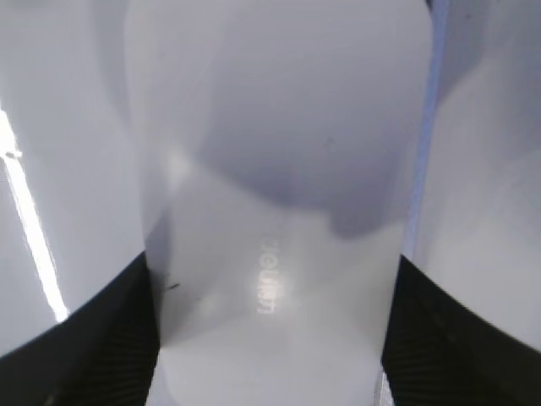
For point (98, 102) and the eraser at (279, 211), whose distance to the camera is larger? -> Point (98, 102) is farther.
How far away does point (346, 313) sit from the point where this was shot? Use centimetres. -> That's 10.4 centimetres.
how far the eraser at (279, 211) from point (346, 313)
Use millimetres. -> I'd say 33 millimetres.
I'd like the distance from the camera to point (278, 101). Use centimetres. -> Maybe 8.4 centimetres.
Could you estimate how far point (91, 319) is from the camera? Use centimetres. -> Point (91, 319) sits about 8.2 centimetres away.
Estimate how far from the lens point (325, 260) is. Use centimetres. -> About 9.8 centimetres from the camera.
